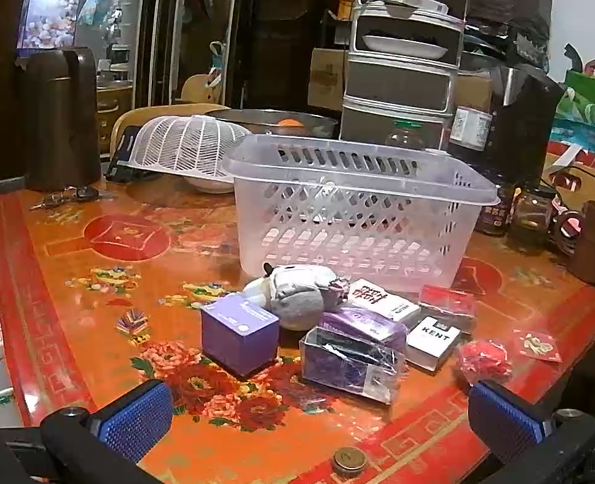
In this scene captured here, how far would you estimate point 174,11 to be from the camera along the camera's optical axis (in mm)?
1265

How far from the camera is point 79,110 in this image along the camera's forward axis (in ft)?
2.39

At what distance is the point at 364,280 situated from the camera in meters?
0.45

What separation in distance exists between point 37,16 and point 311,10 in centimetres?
101.0

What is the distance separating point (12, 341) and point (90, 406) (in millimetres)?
124

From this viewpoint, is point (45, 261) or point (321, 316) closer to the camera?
point (321, 316)

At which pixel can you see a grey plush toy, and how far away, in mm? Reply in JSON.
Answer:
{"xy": [295, 290], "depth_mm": 363}

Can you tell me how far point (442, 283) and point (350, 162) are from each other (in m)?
0.21

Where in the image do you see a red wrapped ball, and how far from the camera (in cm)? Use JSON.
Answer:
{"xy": [487, 361], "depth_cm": 32.8}

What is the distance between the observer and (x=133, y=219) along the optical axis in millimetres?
634

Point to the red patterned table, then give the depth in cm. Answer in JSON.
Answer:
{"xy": [86, 273], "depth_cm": 47.1}

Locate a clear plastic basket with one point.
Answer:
(357, 212)

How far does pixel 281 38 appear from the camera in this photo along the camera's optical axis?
154.2 centimetres

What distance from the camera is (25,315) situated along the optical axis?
38.6cm

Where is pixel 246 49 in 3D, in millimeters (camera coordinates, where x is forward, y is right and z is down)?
(1465, -179, -660)

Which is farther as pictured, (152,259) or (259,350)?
(152,259)

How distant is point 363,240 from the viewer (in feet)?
1.51

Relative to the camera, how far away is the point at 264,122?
1.11m

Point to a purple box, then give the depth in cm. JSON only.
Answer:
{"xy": [238, 339], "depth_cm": 32.5}

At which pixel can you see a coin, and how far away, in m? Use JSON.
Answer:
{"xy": [348, 459], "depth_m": 0.264}

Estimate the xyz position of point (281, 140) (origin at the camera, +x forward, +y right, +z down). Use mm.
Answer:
(588, -21, -132)

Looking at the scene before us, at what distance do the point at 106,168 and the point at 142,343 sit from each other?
0.61 m

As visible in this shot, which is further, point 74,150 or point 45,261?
point 74,150
